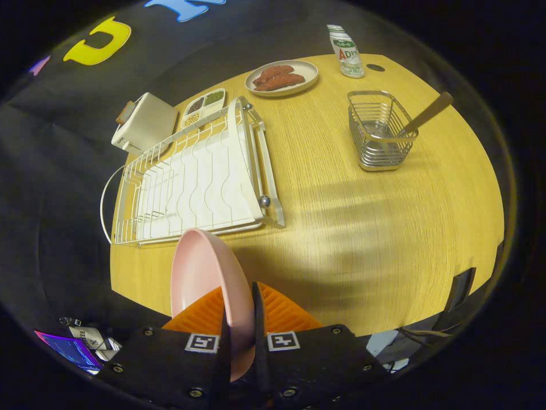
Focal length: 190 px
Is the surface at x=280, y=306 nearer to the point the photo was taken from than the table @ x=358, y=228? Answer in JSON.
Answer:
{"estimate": true}
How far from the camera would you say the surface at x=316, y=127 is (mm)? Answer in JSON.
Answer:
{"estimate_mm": 313}
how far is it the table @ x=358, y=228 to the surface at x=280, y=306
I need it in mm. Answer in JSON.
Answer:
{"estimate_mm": 181}
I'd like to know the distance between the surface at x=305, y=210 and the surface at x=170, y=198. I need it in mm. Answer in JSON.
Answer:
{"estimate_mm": 306}
